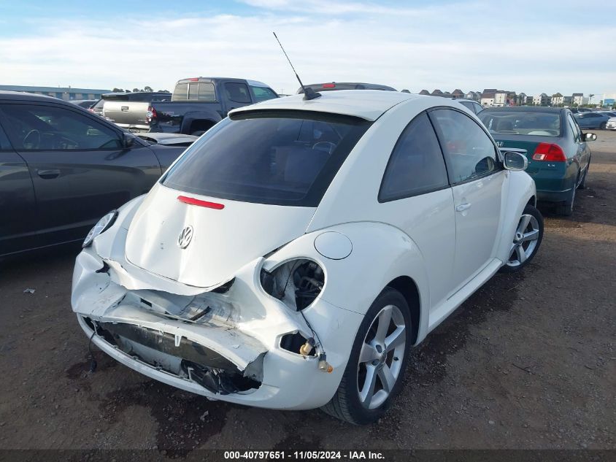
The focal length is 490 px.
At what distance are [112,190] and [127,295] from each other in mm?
2759

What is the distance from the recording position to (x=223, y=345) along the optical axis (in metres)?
2.07

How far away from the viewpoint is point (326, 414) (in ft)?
8.84

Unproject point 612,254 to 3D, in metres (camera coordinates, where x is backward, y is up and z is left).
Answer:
(-5.53, -0.26, -3.44)

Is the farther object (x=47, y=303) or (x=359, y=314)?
(x=47, y=303)

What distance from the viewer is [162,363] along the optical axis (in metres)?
2.37

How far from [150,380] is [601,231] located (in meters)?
6.12

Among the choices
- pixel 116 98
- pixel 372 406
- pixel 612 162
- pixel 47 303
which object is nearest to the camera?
pixel 372 406

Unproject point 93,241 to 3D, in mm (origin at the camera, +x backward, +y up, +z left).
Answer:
(-2931, -61, 1288)

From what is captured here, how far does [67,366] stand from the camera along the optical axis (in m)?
3.10

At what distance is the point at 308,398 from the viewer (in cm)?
215

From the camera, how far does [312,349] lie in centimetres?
208

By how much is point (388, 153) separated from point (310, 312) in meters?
1.10

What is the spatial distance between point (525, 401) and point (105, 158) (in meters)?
4.27

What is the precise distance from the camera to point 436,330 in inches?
145

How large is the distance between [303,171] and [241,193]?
36 cm

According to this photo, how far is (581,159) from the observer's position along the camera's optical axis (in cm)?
780

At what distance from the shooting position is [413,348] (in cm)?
340

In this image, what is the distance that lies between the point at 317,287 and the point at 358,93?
1.76 m

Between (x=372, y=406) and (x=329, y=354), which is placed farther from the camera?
(x=372, y=406)

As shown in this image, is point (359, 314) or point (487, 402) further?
point (487, 402)

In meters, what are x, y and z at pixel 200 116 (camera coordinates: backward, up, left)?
(-10.63, 2.49, 2.34)

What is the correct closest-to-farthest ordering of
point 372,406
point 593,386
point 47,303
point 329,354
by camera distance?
point 329,354 < point 372,406 < point 593,386 < point 47,303
